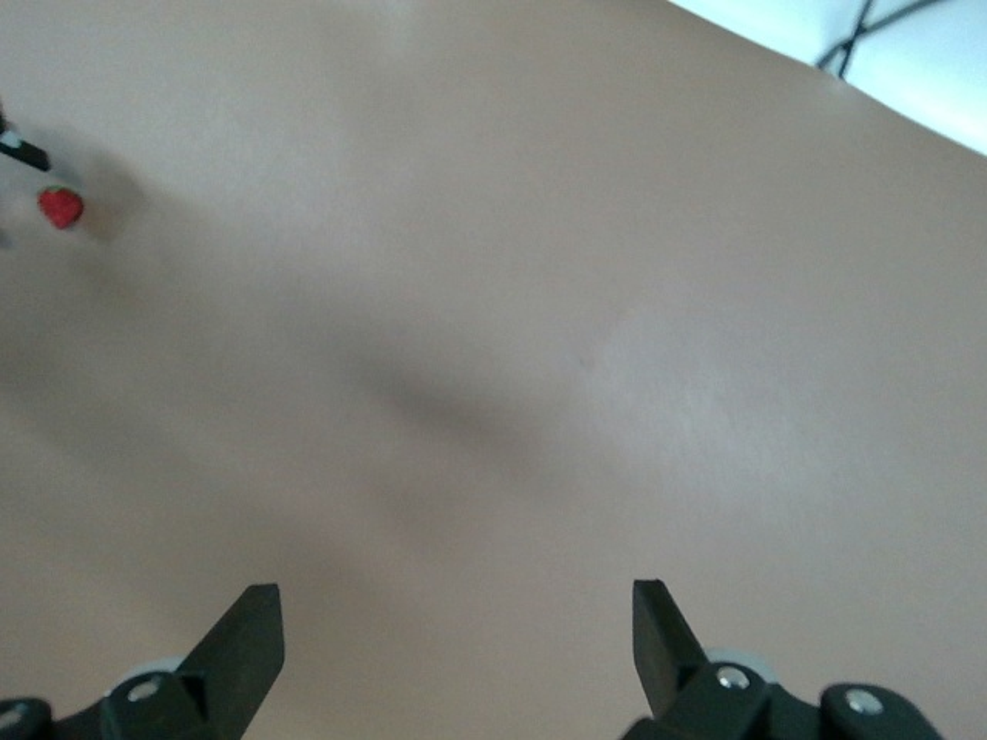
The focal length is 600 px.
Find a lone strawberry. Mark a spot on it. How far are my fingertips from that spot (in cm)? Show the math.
Where the fingertips would meet: at (458, 589), depth ≈ 16.4 cm
Lone strawberry: at (60, 208), depth ≈ 54.2 cm
Forward = object depth - fingertip depth = 54.2 - 16.4 = 37.8 cm
Right of the fingertips ≈ -39.0 cm
Down from the fingertips ≈ -21.0 cm
Straight-line distance = sqrt(forward^2 + right^2 + down^2) = sqrt(37.8^2 + (-39.0)^2 + (-21.0)^2) = 58.2 cm
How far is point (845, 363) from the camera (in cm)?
44.4
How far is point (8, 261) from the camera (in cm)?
55.5
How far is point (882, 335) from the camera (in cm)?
44.0
